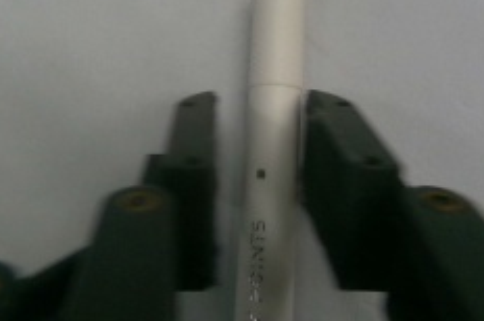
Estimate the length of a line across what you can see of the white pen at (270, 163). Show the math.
Real size ≈ 1.1 cm
Edges: (246, 163), (298, 165)
Size in the image = √((298 − 246)² + (165 − 163)²) = 52 px
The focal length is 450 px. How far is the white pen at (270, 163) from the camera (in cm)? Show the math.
Distance from the camera = focal length × real size / size in the image = 450 × 1.1 / 52 = 9.5 cm
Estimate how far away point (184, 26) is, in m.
0.117
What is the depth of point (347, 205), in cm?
7.1
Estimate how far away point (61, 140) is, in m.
0.113
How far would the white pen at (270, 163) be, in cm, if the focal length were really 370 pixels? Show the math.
Distance from the camera = focal length × real size / size in the image = 370 × 1.1 / 52 = 7.8 cm
